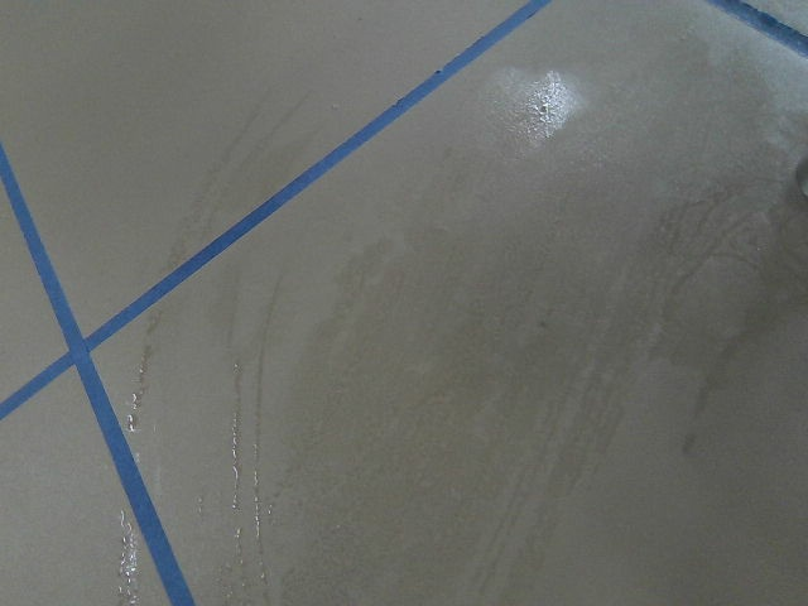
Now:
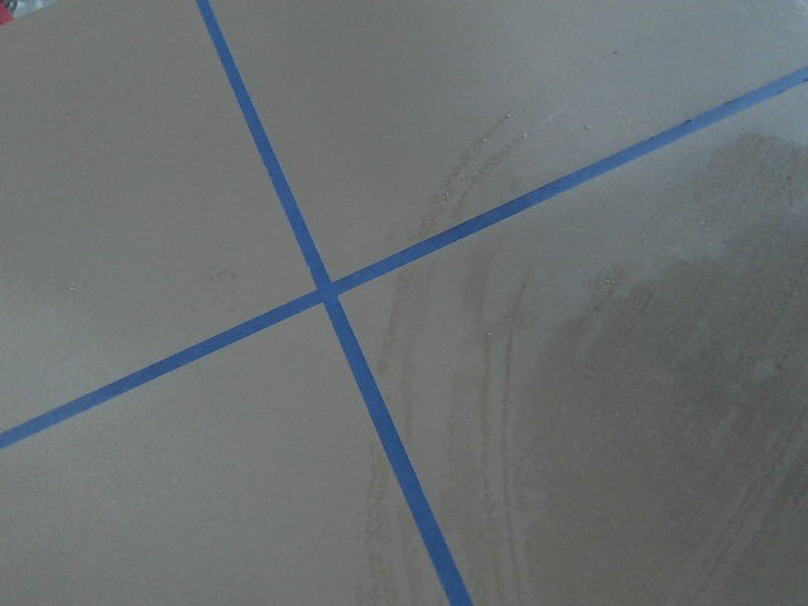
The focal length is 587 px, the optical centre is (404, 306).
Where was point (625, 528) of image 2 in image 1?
[387, 553]
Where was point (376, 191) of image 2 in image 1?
[127, 229]
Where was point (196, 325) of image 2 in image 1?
out of view
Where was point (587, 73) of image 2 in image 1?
[333, 49]
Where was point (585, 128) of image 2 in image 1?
[332, 108]
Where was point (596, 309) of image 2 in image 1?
[348, 305]
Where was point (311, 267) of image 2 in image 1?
[64, 327]
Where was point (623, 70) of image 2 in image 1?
[368, 36]
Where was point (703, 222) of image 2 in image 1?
[456, 180]
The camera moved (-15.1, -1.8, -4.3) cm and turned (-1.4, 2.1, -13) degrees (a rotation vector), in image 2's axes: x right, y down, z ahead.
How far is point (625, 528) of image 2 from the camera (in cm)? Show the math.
Same point in image 1: (387, 553)
Lens distortion: small
With the camera's turn undone = (387, 553) rotated by (1.4, -2.1, 13) degrees = (313, 525)
Disparity in x = 313 - 625 = -312 px
Pixels from centre = 313 - 404 = -91 px
Depth = (focal length * move right - pixels from centre * move ahead) / disparity = (587 * (-15.1) - (-91) * (-4.3)) / (-312) = (-8863.7 - 391.3) / (-312) = -9255 / (-312) = 29.7 cm
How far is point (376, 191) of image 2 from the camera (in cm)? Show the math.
Same point in image 1: (127, 229)
Lens distortion: small
With the camera's turn undone = (127, 229) rotated by (1.4, -2.1, 13) degrees = (126, 149)
Disparity in x = 126 - 376 = -250 px
Pixels from centre = 126 - 404 = -278 px
Depth = (focal length * move right - pixels from centre * move ahead) / disparity = (587 * (-15.1) - (-278) * (-4.3)) / (-250) = (-8863.7 - 1195.4) / (-250) = -10059.1 / (-250) = 40.2 cm
